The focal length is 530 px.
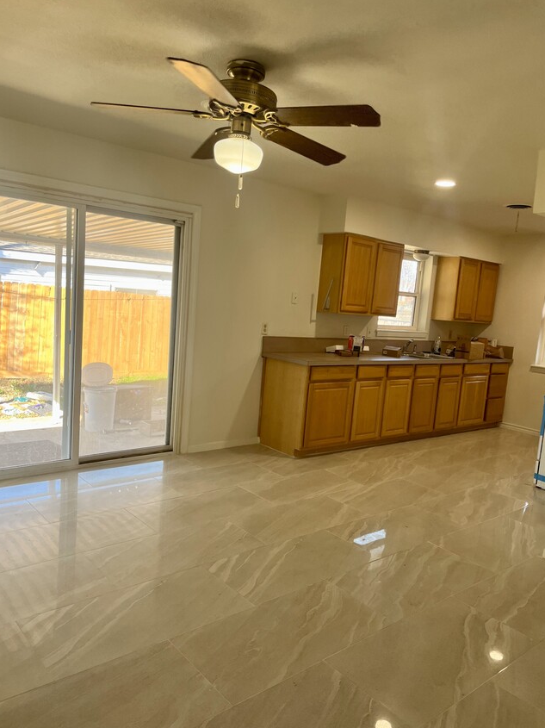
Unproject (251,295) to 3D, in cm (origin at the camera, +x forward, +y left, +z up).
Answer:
(491, 19, 63)

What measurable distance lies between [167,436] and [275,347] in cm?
132

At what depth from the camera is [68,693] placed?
73.3 inches

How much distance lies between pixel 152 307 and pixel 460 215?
339 centimetres

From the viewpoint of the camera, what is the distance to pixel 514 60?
2195 millimetres

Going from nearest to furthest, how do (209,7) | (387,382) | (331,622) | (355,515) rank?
1. (209,7)
2. (331,622)
3. (355,515)
4. (387,382)

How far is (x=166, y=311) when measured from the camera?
15.0ft

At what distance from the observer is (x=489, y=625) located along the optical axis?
8.04 ft

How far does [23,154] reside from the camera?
3565mm

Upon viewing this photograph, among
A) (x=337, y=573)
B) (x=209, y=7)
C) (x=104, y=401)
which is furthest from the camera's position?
(x=104, y=401)

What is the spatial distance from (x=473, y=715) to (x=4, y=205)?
3841mm

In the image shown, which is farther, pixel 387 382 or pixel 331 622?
pixel 387 382

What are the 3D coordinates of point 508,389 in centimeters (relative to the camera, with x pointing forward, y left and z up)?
(676, -300, -33)

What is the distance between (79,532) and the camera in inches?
121

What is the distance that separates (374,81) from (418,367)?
356cm

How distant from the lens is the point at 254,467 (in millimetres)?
4466

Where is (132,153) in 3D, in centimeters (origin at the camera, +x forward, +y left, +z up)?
(403, 106, 159)

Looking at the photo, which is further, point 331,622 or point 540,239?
point 540,239

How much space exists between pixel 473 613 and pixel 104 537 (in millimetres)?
1990

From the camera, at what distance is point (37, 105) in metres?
3.18

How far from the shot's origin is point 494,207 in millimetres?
5039

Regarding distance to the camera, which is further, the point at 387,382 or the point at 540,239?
the point at 540,239

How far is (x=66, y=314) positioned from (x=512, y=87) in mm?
3167
